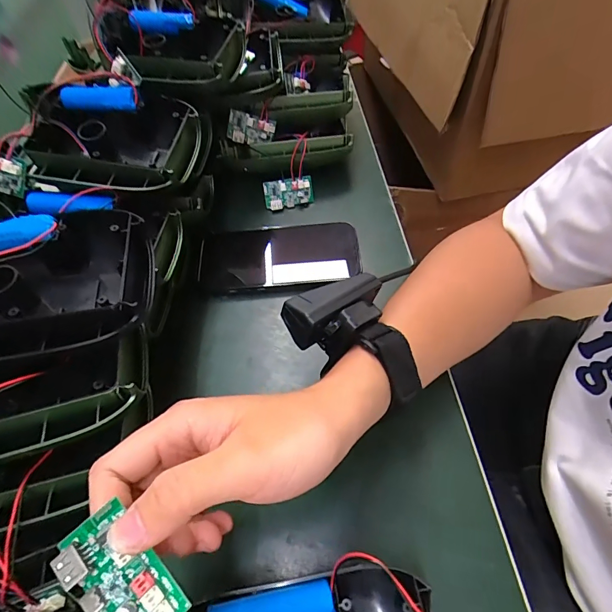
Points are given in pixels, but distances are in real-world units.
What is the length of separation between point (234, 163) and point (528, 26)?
404 mm

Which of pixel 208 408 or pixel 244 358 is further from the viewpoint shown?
pixel 244 358

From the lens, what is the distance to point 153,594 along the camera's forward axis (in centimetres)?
15.5

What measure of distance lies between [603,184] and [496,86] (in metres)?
0.373

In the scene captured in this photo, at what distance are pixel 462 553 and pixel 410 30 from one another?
683 millimetres

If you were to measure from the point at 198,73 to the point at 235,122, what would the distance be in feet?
0.255

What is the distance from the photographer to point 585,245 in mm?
281

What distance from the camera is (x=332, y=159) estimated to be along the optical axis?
17.70 inches

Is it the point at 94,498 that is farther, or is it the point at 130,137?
the point at 130,137

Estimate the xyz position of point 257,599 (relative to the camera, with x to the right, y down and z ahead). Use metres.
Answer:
(-0.026, 0.159, 0.211)

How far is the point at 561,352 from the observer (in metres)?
0.460

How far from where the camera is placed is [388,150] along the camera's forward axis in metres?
1.116

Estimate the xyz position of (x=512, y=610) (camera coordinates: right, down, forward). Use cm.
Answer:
(12.7, 18.7, 23.9)

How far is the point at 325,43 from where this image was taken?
46.2 centimetres

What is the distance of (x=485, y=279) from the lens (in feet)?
1.038

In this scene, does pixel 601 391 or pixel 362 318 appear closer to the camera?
pixel 362 318

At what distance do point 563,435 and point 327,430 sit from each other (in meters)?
0.255

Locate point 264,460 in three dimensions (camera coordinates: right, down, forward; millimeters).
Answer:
(-18, 67, 170)

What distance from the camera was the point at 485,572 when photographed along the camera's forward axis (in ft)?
0.817

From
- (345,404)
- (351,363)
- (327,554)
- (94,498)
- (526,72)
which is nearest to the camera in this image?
(94,498)

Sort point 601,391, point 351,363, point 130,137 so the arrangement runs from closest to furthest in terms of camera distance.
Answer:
point 351,363
point 601,391
point 130,137

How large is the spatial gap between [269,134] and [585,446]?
1.400ft

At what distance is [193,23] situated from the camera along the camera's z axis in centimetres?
37.5
